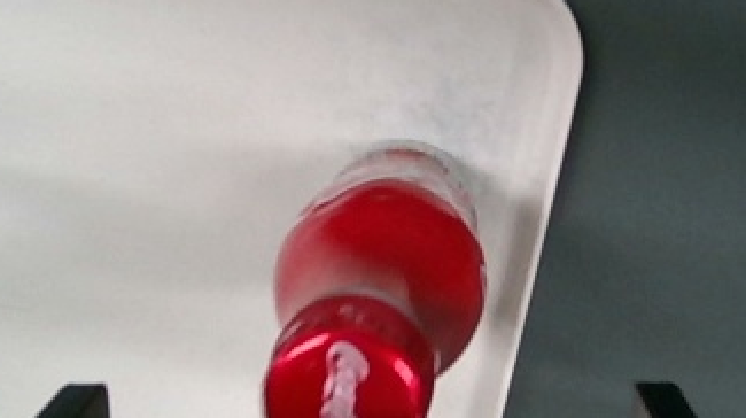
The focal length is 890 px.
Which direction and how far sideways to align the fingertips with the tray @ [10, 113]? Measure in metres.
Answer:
left 0.141
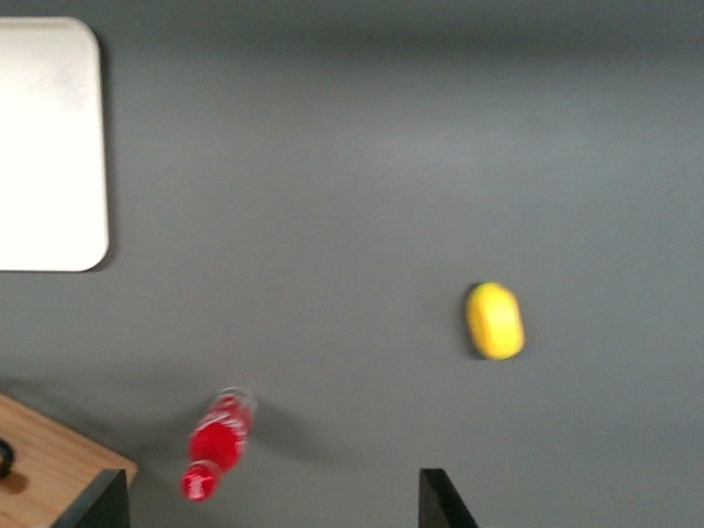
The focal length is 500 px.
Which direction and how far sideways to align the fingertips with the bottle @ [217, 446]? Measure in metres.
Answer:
left 0.068
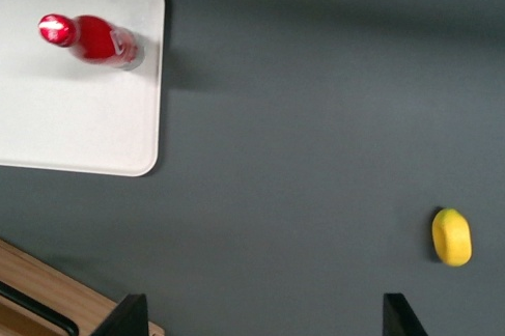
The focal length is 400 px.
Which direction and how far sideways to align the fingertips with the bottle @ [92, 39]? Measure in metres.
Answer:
left 0.189
